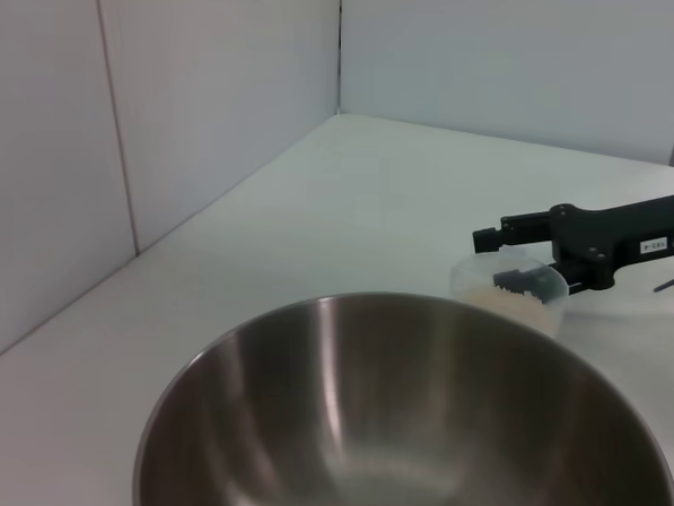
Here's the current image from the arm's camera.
Query: Given the bowl at <412, 417> and the spot at pixel <279, 252>, return the one closer to the camera.
a: the spot at pixel <279, 252> b: the bowl at <412, 417>
Result: b
Query: camera to the spot at pixel <384, 92> distance pls
a: 206.7 centimetres b: 84.8 centimetres c: 54.3 centimetres d: 132.4 centimetres
Result: b
Query: Seen from the camera, which is farther off, the spot at pixel <282, 34> or the spot at pixel <656, 211>?
a: the spot at pixel <282, 34> b: the spot at pixel <656, 211>
Result: a
